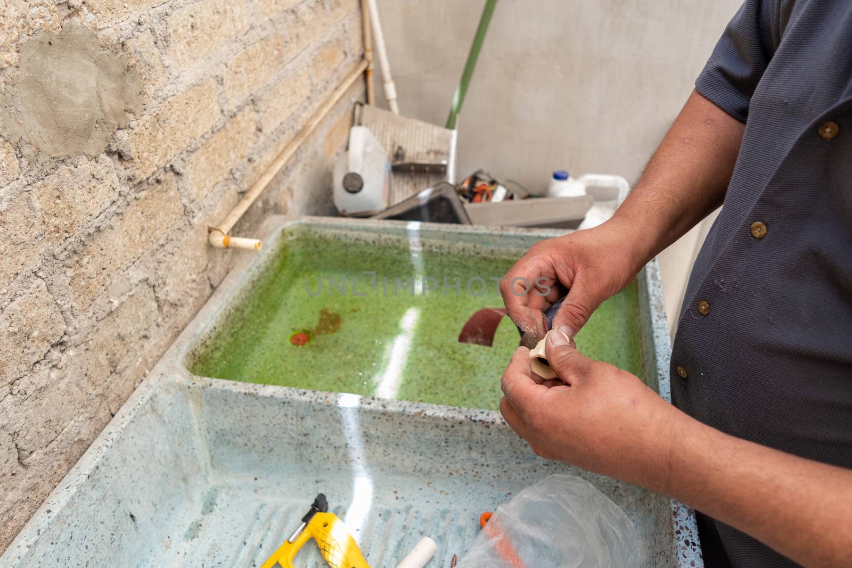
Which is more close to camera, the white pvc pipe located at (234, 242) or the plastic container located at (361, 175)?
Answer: The white pvc pipe is closer to the camera.
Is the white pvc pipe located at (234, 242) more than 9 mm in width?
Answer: yes
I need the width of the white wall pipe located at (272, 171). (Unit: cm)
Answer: Around 2 cm, I'd say.
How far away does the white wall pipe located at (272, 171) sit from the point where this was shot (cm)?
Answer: Looks like 138 cm.
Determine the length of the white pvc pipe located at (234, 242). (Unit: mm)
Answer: I make the white pvc pipe located at (234, 242) about 95 mm.
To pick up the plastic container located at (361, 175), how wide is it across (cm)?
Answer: Somewhere near 13 cm.
